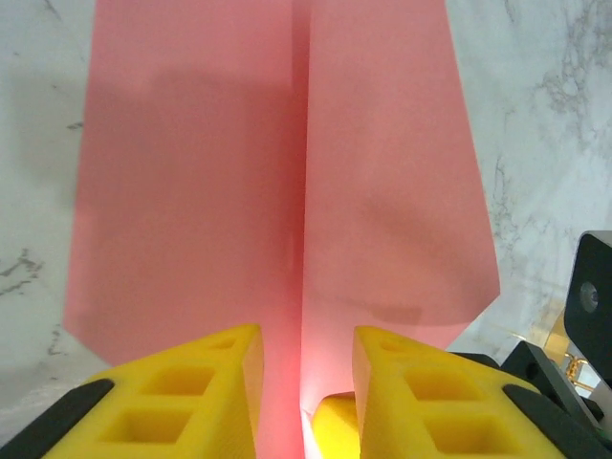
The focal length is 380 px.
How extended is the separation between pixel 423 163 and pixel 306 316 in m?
0.085

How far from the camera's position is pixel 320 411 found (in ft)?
0.428

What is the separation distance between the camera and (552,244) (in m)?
0.358

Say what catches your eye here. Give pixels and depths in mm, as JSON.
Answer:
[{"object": "paper", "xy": [191, 172], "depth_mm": 102}]

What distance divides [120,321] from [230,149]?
55mm

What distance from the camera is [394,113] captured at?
0.501 ft

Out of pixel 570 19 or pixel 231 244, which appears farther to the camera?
pixel 570 19

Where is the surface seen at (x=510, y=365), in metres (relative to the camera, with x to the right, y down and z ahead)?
(0.089, 0.060, 0.161)

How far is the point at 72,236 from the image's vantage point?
0.086 metres

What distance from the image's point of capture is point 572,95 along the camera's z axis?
0.304 meters

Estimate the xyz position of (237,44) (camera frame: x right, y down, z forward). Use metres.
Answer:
(-0.019, -0.051, 0.103)

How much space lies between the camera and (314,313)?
0.146m

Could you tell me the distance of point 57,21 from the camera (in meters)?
0.076

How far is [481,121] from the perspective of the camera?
20.7 centimetres

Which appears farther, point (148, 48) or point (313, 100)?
point (313, 100)

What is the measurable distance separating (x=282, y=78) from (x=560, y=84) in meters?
0.269

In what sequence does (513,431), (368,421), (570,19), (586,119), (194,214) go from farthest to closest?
(586,119)
(570,19)
(194,214)
(368,421)
(513,431)

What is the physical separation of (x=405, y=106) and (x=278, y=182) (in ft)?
0.233
